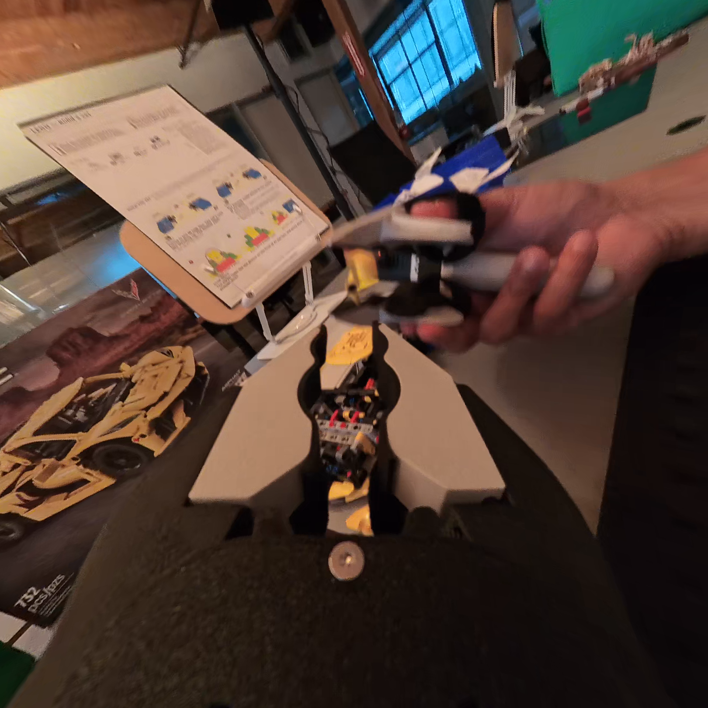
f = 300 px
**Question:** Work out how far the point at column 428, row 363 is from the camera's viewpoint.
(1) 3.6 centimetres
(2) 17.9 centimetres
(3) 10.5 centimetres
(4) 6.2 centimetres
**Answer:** 3

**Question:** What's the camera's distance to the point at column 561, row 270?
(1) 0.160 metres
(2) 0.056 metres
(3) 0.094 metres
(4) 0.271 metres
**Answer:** 1

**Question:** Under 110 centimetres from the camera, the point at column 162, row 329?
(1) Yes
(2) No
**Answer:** 1

